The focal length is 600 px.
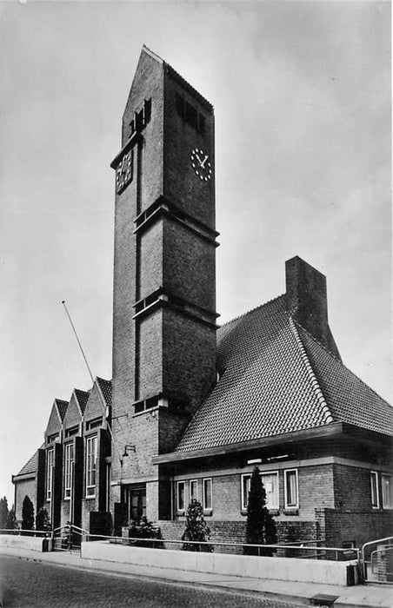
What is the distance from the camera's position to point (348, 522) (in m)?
16.1

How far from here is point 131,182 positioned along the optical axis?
89.3 ft

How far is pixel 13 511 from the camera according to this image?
37.7 metres

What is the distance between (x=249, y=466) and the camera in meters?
18.7

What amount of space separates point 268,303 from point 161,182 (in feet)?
25.0

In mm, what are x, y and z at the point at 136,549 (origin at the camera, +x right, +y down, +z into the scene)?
(-1805, 7336, 17797)

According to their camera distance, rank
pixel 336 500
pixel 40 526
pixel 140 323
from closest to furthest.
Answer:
pixel 336 500
pixel 140 323
pixel 40 526

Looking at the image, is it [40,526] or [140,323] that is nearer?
[140,323]

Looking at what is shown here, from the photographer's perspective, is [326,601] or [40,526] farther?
[40,526]

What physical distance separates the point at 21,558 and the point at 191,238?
14519mm

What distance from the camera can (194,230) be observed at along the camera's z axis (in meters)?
25.6

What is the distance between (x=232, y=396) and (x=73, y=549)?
9.09 m

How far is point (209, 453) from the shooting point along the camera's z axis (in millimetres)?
19469

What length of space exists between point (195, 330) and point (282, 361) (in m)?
4.48

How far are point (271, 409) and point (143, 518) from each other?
18.9 feet

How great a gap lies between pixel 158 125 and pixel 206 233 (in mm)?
5077

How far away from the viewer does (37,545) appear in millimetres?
24172

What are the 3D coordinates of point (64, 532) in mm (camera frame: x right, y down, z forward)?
(-6089, 10591, 27547)

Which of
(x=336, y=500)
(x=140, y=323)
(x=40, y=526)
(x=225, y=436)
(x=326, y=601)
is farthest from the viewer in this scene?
(x=40, y=526)

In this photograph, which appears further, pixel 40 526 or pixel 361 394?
pixel 40 526

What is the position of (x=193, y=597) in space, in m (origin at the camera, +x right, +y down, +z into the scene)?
(-0.06, 6.16, 12.51)

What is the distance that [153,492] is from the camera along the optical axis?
21703 mm

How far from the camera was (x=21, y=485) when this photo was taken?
38594mm
